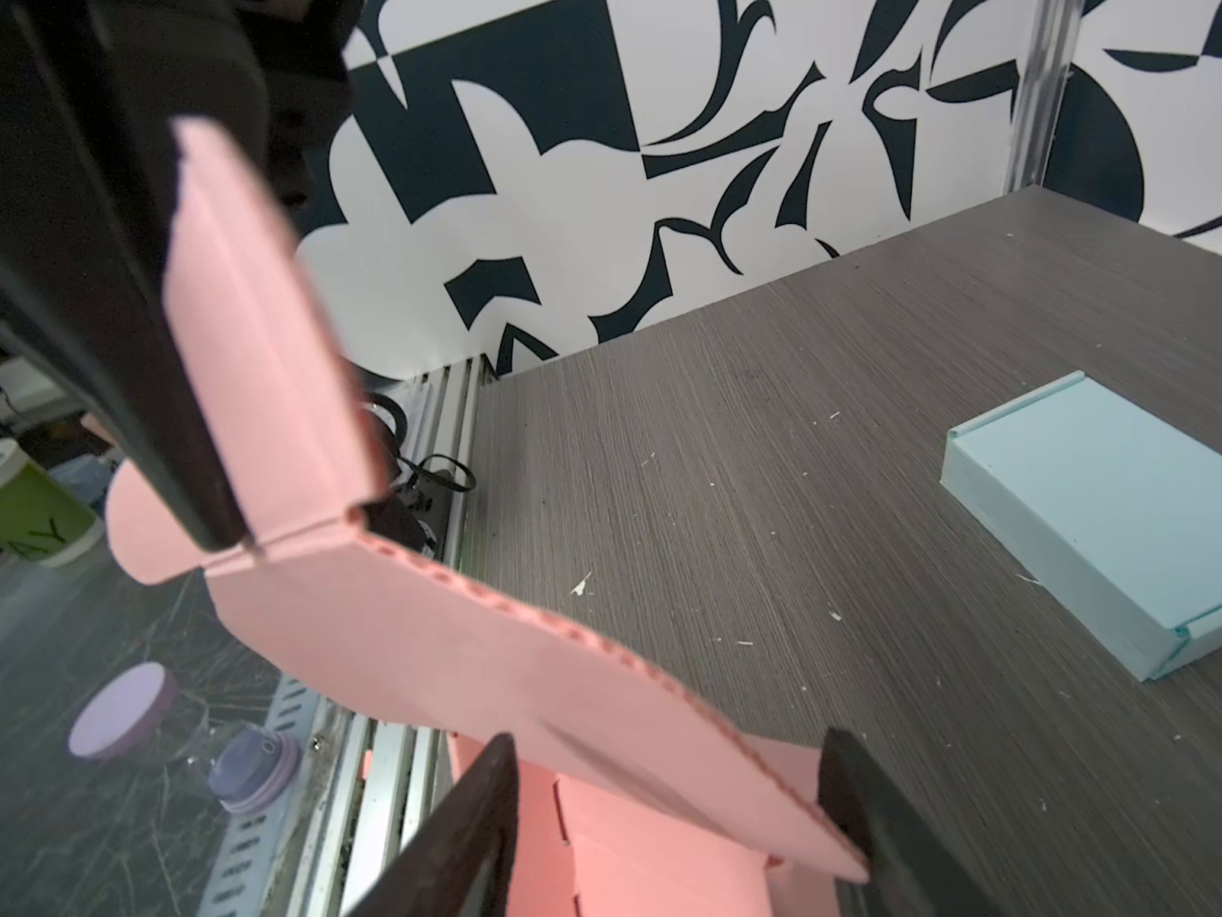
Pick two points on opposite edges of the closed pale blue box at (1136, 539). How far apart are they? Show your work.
Real size ≈ 12.0 cm
Opposite edges: (1086, 628), (1194, 438)
Apparent size = √((1194 − 1086)² + (628 − 438)²) = 219 px
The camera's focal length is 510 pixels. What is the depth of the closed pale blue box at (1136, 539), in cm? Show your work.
Distance = focal length × real size ÷ apparent size = 510 × 12.0 ÷ 219 = 27.9 cm
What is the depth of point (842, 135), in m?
0.606
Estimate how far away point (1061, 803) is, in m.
0.229
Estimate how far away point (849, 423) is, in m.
0.423
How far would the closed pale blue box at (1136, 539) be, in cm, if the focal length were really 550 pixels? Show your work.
Distance = focal length × real size ÷ apparent size = 550 × 12.0 ÷ 219 = 30.1 cm
